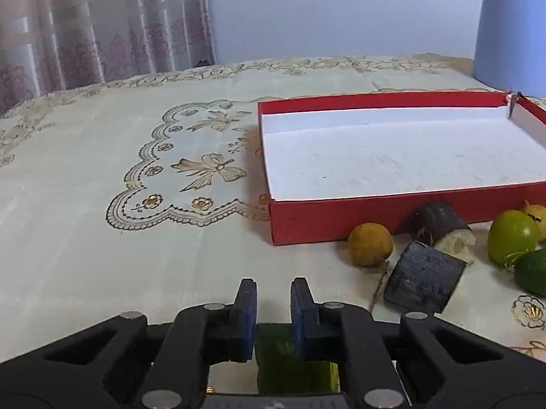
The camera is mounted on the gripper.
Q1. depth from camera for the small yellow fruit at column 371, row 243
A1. Approx. 21.3 centimeters

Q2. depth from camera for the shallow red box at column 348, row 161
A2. Approx. 32.8 centimeters

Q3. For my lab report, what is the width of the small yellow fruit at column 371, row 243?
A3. Approx. 2.6 centimeters

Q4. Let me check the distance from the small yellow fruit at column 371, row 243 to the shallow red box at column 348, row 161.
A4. Approx. 12.9 centimeters

